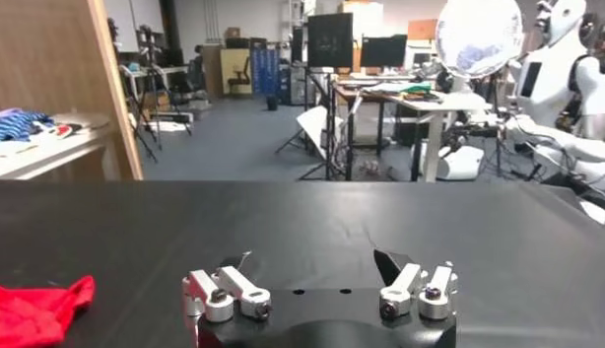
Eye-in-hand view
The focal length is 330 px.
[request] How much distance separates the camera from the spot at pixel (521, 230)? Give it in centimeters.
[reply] roughly 45 centimeters
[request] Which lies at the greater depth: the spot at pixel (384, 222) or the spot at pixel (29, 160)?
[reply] the spot at pixel (29, 160)
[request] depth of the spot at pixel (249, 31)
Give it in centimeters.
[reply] roughly 648 centimeters
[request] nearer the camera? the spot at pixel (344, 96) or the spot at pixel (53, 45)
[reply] the spot at pixel (53, 45)
